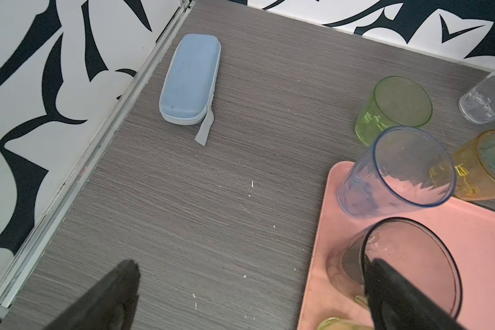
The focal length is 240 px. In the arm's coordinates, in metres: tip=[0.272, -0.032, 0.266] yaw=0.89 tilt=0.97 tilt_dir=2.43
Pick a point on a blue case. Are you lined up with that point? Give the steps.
Blue case: pixel (186, 98)
Going straight down, the gripper lands at: (239, 278)
Error right in the picture ≈ -0.091 m
Error up in the picture ≈ 0.243 m
Picture right, in the arm's axes = (cos(yaw), sin(yaw)) = (cos(0.89), sin(0.89)) = (0.629, 0.777)
Picture up, in the arm's axes = (-sin(yaw), cos(yaw)) = (-0.777, 0.629)
Move = error right * picture right + error up * picture up = -0.091 * (0.629, 0.777) + 0.243 * (-0.777, 0.629) = (-0.246, 0.082) m
Goal = tip + move = (0.272, -0.032) + (-0.246, 0.082) = (0.026, 0.050) m
Distance to move = sqrt((-0.246)^2 + 0.082^2) = 0.259 m
Lined up (within 0.02 m)? 0.259 >= 0.02, so no
